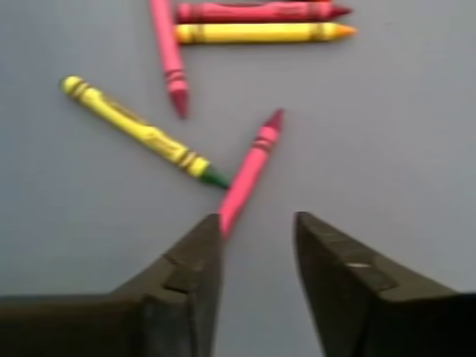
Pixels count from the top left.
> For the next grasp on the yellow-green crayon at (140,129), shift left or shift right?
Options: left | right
left
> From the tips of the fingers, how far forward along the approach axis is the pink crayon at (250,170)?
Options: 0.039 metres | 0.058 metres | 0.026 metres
0.039 metres
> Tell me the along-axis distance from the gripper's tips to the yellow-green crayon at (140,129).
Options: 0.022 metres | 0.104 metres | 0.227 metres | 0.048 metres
0.048 metres
